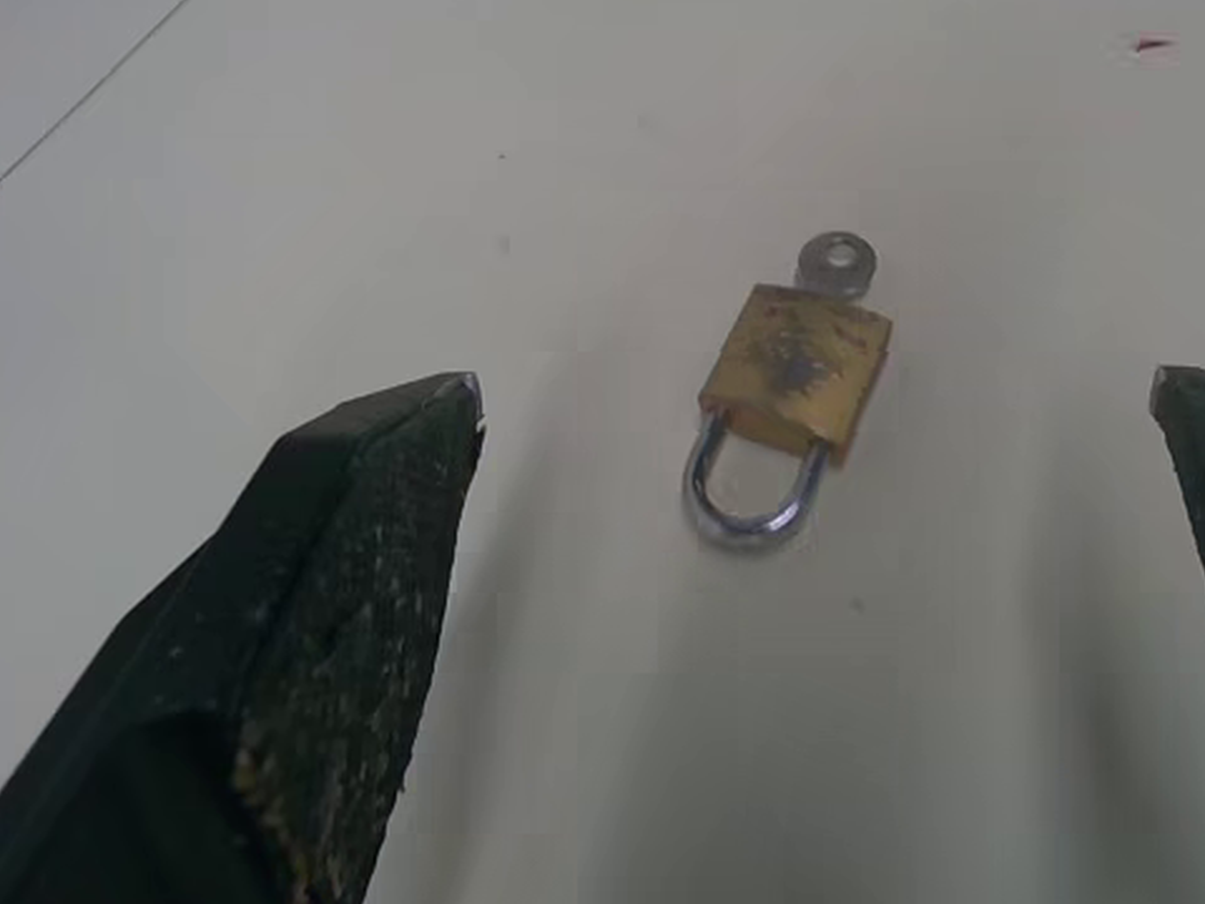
(1) The brass padlock — how wide is it in reality?
a. 1 in
b. 2 in
Solution: a
(2) Depth of the brass padlock from the viewer?
a. 6 in
b. 3 in
Solution: a
